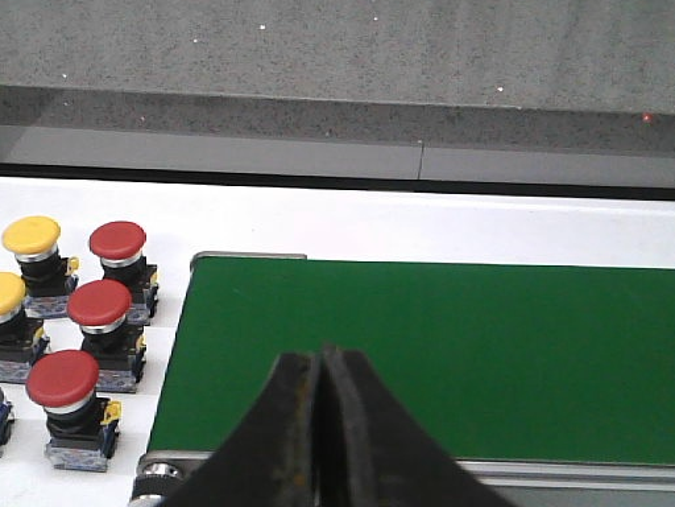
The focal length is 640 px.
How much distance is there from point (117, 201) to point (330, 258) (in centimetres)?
21.1

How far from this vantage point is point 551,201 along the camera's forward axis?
0.622 meters

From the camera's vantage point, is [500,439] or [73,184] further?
[73,184]

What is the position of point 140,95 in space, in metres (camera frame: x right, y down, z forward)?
(-0.173, -0.138, 0.561)

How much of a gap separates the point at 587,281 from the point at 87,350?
328 mm

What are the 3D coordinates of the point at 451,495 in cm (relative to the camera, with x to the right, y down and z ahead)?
(1.2, 2.6, 7.1)

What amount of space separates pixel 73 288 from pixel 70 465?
14.4cm

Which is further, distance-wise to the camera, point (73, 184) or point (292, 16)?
point (292, 16)

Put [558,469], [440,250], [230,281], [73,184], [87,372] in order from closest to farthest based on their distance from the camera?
[558,469] → [87,372] → [230,281] → [440,250] → [73,184]

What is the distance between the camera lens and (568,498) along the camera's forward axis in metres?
0.344

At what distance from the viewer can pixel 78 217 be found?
0.576 m

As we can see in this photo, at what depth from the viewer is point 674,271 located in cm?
44.5

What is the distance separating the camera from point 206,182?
24.85 inches

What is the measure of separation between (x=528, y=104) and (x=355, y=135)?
0.151 m

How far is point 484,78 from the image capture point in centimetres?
59.8

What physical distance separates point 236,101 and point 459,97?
0.195 meters

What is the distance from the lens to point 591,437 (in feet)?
1.125

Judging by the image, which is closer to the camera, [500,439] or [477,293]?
[500,439]

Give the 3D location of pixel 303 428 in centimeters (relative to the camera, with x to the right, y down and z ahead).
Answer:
(-0.5, 2.4, 8.8)

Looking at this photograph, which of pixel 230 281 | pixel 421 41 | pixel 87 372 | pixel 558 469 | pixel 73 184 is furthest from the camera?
pixel 421 41

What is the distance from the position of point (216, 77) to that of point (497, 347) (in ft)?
1.163

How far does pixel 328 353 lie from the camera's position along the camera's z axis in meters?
0.114

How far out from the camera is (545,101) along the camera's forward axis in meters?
0.568
